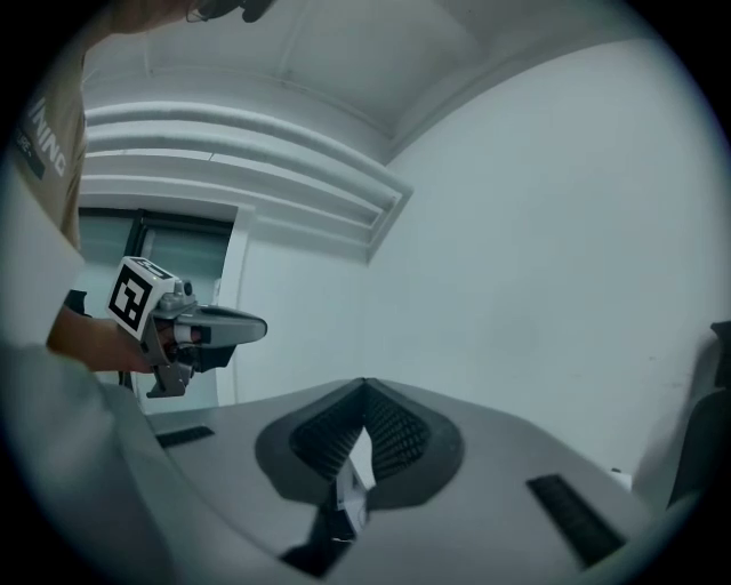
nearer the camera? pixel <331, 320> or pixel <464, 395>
Pixel <464, 395>
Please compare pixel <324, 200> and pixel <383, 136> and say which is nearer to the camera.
Pixel <324, 200>
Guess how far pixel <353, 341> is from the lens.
About 131 cm
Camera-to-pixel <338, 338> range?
About 125 cm
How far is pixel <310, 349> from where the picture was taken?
About 113 cm
